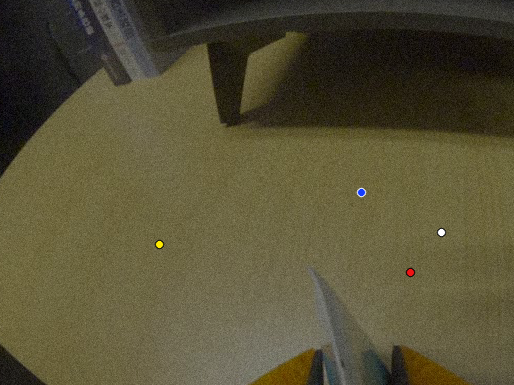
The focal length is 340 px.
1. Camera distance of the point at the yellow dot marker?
approximately 260 millimeters
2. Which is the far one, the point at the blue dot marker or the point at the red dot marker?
the point at the blue dot marker
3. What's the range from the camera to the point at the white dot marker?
approximately 190 millimeters
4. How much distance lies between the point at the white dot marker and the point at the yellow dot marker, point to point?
approximately 206 millimeters
